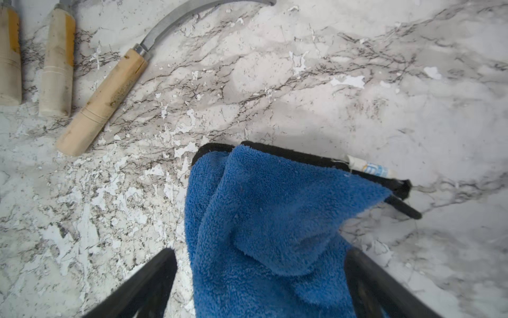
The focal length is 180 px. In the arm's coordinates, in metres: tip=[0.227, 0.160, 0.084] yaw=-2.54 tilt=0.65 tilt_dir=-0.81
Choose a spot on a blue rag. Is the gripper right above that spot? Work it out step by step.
Blue rag: at (268, 207)
Spot straight below the gripper: (261, 242)
Offset right in the image ≈ 0.005 m
Offset up in the image ≈ 0.022 m
Image right, in the arm's axes = (cos(yaw), sin(yaw)) = (cos(-2.54), sin(-2.54)) = (-0.824, -0.566)
Image up, in the arm's axes = (-sin(yaw), cos(yaw)) = (0.566, -0.824)
Move = offset right × image right + offset up × image up = 0.005 × (-0.824, -0.566) + 0.022 × (0.566, -0.824) = (0.008, -0.021) m
New position = tip + move = (0.227, 0.160) + (0.008, -0.021) = (0.235, 0.139) m
Distance to move = √(0.008² + (-0.021)²) = 0.022 m
Lined up (within 0.02 m)? 0.022 ≥ 0.02, so no
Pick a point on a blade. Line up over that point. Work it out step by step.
Blade: at (170, 21)
Spot straight below the gripper: (261, 242)
Offset right in the image ≈ -0.112 m
Offset up in the image ≈ 0.215 m
Image right, in the arm's axes = (cos(yaw), sin(yaw)) = (cos(-2.54), sin(-2.54)) = (-0.824, -0.566)
Image up, in the arm's axes = (-sin(yaw), cos(yaw)) = (0.566, -0.824)
Move = offset right × image right + offset up × image up = -0.112 × (-0.824, -0.566) + 0.215 × (0.566, -0.824) = (0.214, -0.114) m
New position = tip + move = (0.227, 0.160) + (0.214, -0.114) = (0.441, 0.046) m
Distance to move = √(0.214² + (-0.114)²) = 0.242 m
Already lined up (within 0.02 m)? 0.242 ≥ 0.02, so no
